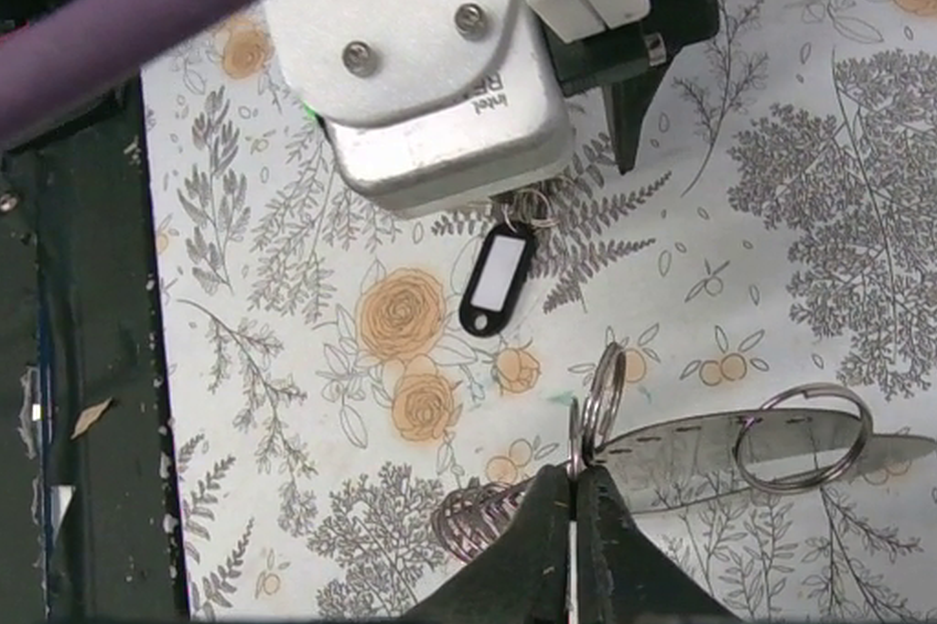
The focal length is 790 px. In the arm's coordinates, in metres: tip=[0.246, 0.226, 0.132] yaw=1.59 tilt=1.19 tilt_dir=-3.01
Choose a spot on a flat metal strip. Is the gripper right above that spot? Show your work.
Flat metal strip: at (710, 454)
Where the gripper would land: (680, 549)
Error right in the image ≈ 0.012 m
Error up in the image ≈ 0.031 m
Image right, in the arm's axes = (cos(yaw), sin(yaw)) = (cos(1.59), sin(1.59)) = (-0.019, 1.000)
Image up, in the arm's axes = (-sin(yaw), cos(yaw)) = (-1.000, -0.019)
Move = error right × image right + error up × image up = 0.012 × (-0.019, 1.000) + 0.031 × (-1.000, -0.019) = (-0.031, 0.011) m
New position = tip + move = (0.246, 0.226) + (-0.031, 0.011) = (0.215, 0.237) m
Distance to move = √((-0.031)² + 0.011²) = 0.033 m
Lined up (within 0.02 m)? 0.033 ≥ 0.02, so no
